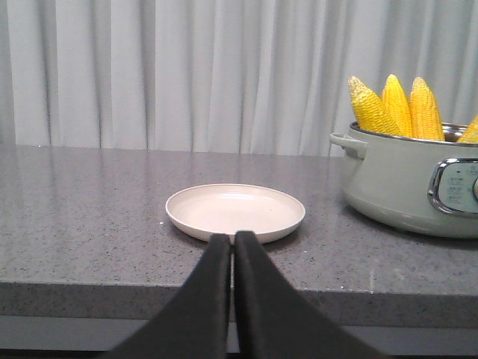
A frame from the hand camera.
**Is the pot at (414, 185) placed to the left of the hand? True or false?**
False.

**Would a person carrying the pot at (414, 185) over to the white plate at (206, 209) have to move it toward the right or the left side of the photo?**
Left.

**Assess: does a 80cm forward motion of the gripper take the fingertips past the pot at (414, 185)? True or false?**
True.

